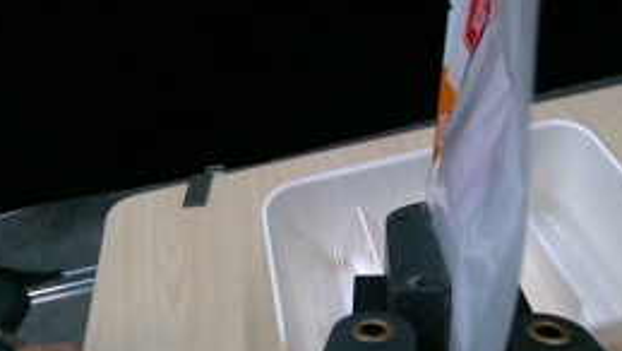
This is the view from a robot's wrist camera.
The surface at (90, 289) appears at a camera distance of 1.334 metres.
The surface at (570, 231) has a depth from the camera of 0.389 metres.
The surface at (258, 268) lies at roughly 0.434 metres from the camera.
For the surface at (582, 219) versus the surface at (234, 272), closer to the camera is the surface at (582, 219).
